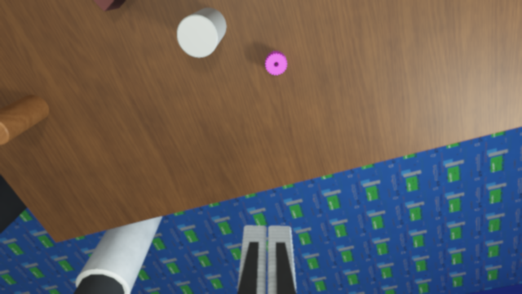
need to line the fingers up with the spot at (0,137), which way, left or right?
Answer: left
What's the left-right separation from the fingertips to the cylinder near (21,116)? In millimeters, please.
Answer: 283 left
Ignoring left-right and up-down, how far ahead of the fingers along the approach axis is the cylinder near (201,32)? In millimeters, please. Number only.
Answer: 220
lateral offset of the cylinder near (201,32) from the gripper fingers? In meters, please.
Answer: 0.062 left
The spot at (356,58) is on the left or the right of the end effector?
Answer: right
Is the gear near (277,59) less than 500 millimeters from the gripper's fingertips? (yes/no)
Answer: Yes.
